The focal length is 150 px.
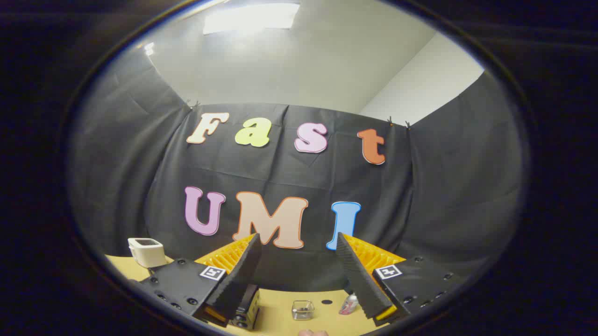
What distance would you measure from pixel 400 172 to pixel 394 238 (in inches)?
17.76

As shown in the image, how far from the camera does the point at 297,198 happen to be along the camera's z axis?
75.6cm

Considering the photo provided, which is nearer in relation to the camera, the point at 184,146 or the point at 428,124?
the point at 428,124

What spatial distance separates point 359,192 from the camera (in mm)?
776

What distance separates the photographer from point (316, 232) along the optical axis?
0.71 meters

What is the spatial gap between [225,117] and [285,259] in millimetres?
1053

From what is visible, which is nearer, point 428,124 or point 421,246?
point 421,246

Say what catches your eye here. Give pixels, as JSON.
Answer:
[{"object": "wooden table", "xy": [280, 317]}, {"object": "small clear container", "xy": [302, 310]}, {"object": "white toaster oven", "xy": [146, 251]}]

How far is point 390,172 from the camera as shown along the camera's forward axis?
2.626ft

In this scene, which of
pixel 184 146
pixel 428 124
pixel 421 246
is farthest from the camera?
pixel 184 146

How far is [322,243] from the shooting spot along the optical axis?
2.278ft

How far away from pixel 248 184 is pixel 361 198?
1.975ft

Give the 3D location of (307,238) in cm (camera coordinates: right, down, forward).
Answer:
(2.1, 36.5, 70.0)

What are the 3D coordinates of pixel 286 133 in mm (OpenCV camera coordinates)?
(-99, -273, 869)

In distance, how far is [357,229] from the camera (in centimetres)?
72.2

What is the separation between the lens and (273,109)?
2.993 feet

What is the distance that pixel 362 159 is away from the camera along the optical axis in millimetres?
828

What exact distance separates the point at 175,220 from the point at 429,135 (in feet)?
5.46
